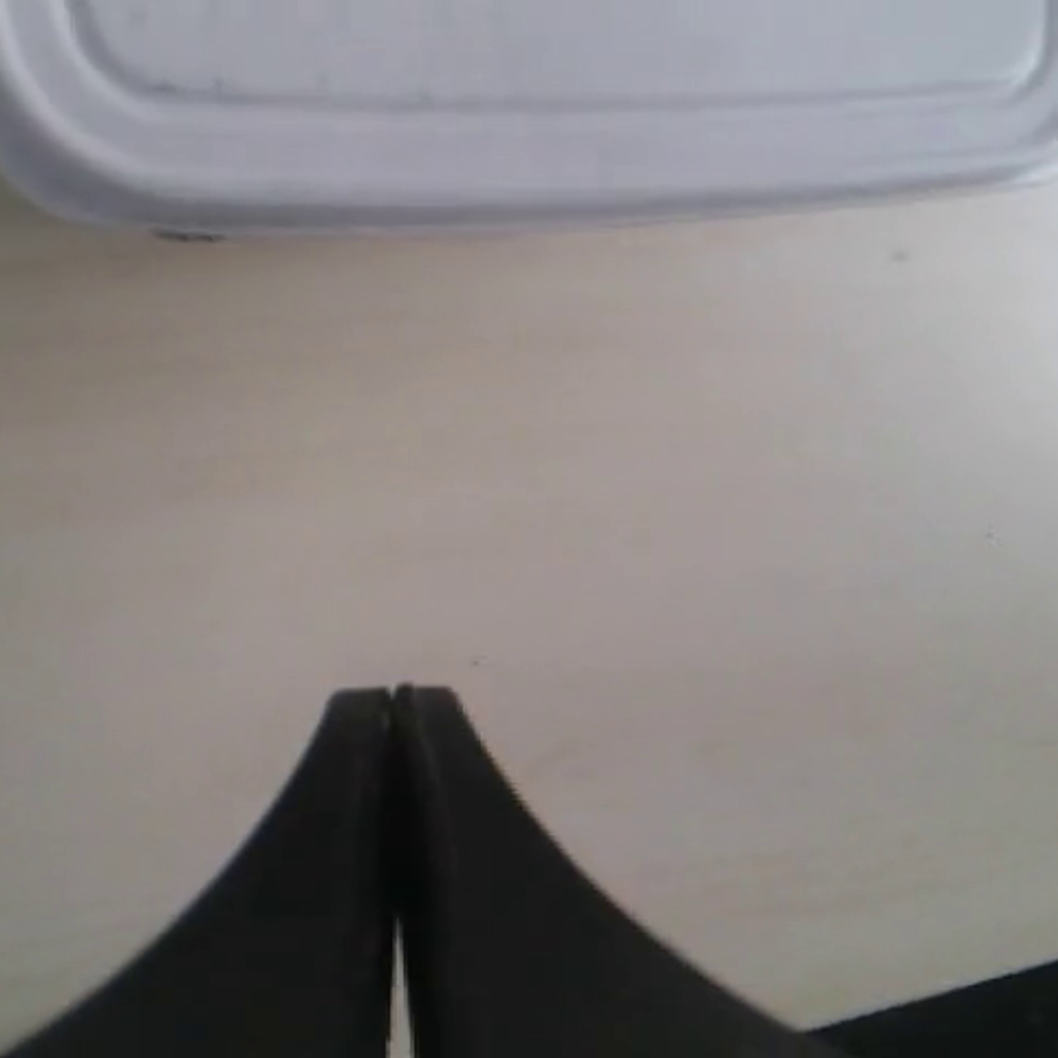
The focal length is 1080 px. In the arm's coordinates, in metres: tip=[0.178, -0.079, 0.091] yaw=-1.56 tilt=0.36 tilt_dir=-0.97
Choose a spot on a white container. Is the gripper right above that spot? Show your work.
White container: pixel (177, 115)
Spot straight below the gripper: (237, 560)
Gap right in the picture: about -0.017 m
Gap up in the picture: about 0.074 m
Picture right, in the arm's axes = (cos(yaw), sin(yaw)) = (cos(-1.56), sin(-1.56)) = (0.011, -1.000)
Picture up, in the arm's axes = (-sin(yaw), cos(yaw)) = (1.000, 0.011)
Move = gap right * picture right + gap up * picture up = -0.017 * (0.011, -1.000) + 0.074 * (1.000, 0.011) = (0.074, 0.018) m
New position = tip + move = (0.178, -0.079) + (0.074, 0.018) = (0.252, -0.061) m
Length of the move = sqrt(0.074^2 + 0.018^2) = 0.076 m
Lined up (within 0.02 m)? 0.076 >= 0.02, so no
